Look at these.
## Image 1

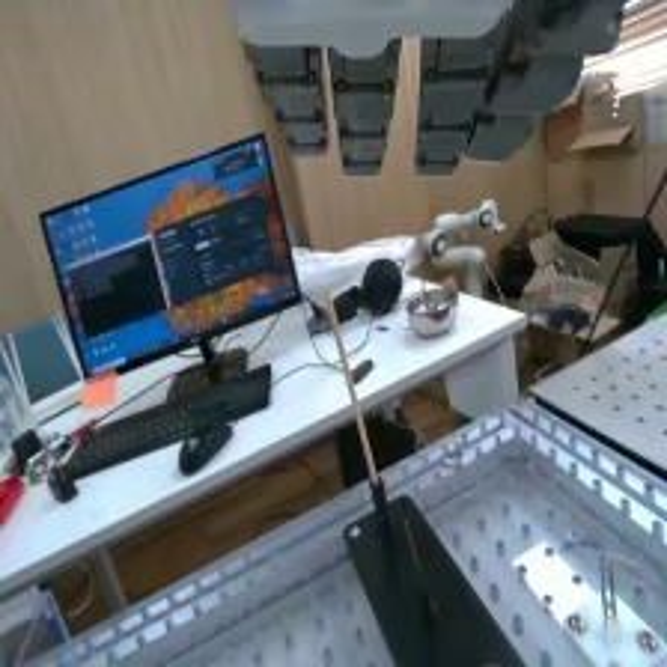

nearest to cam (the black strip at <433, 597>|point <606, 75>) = The black strip at <433, 597>.
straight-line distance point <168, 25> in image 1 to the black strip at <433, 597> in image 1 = 2814 mm.
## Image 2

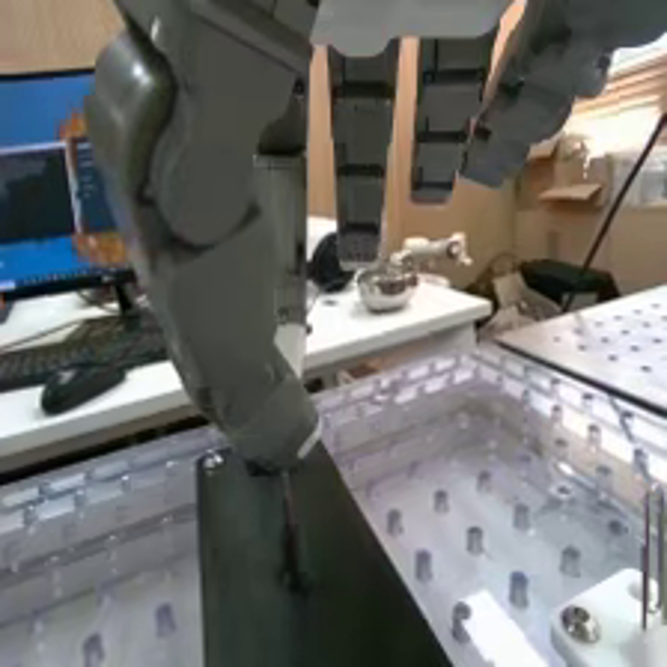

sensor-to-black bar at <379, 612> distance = 134 mm.
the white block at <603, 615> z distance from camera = 124 mm.
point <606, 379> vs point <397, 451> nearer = Point <397, 451>.
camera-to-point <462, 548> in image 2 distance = 166 mm.
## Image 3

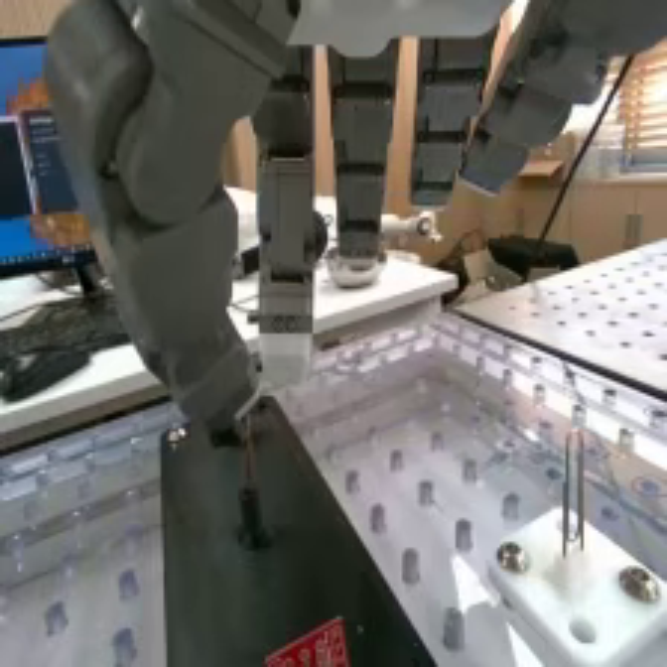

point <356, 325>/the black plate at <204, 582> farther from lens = Point <356, 325>.
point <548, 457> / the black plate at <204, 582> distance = 155 mm.
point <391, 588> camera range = 144 mm.
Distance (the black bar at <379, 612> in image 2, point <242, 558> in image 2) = 59 mm.
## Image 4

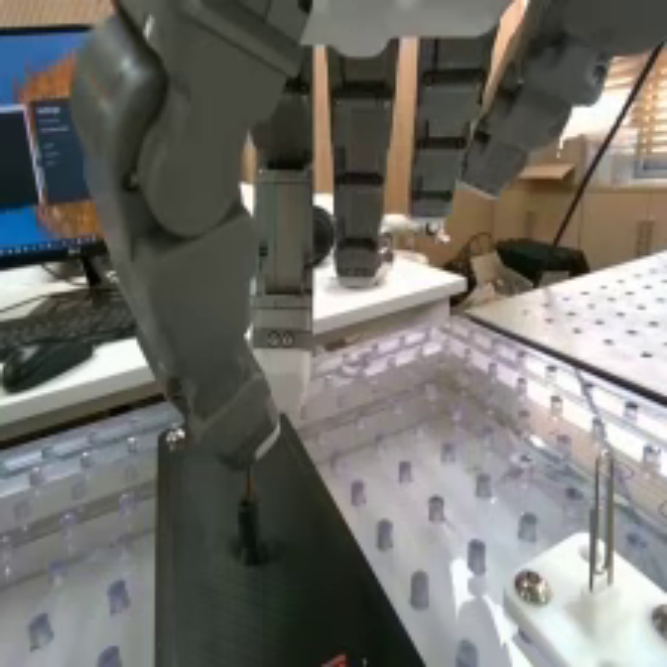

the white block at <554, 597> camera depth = 120 mm.
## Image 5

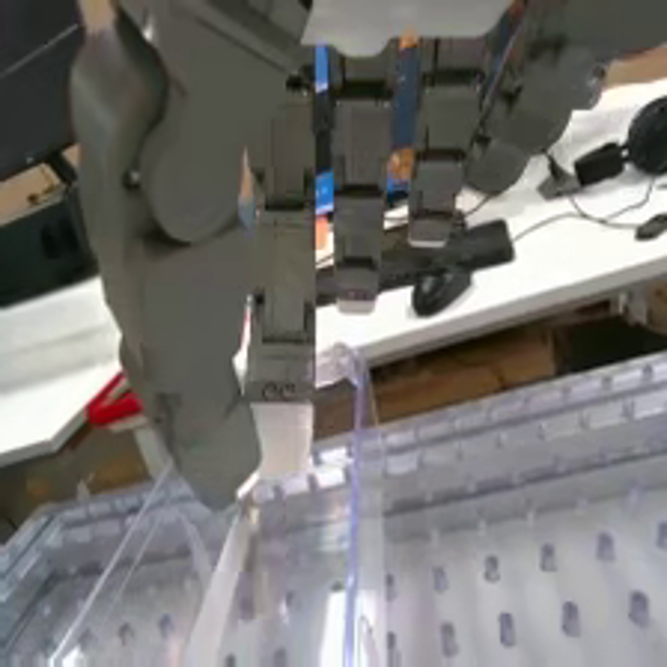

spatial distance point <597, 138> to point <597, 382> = 804 mm.
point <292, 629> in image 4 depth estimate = 121 mm.
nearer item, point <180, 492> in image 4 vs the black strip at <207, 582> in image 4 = The black strip at <207, 582> in image 4.
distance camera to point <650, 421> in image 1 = 384 mm.
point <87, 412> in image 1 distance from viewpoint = 1112 mm.
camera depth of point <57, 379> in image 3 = 540 mm.
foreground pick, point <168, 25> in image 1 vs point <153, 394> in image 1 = Point <153, 394> in image 1.
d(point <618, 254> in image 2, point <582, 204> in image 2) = 330 mm.
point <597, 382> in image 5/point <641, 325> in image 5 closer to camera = Point <597, 382> in image 5.
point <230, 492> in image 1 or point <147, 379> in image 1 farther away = Point <230, 492> in image 1.
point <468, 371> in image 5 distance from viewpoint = 1886 mm.
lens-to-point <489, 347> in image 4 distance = 297 mm.
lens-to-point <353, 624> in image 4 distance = 120 mm.
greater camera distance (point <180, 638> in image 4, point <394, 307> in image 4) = Point <394, 307> in image 4.
